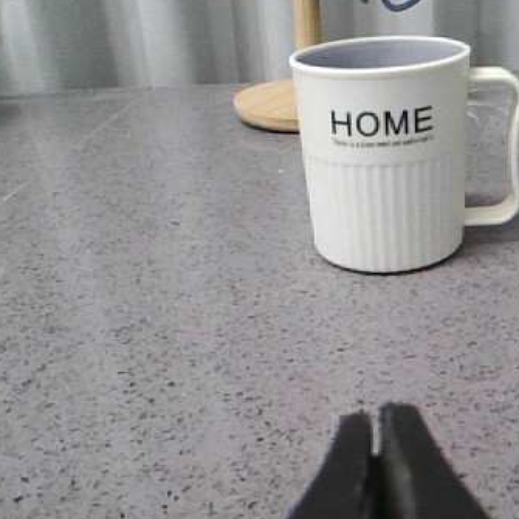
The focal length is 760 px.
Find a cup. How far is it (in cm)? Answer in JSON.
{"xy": [386, 157], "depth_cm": 33.2}
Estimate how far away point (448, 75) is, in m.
0.327
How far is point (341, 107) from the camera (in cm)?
32.5
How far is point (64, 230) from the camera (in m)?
0.428
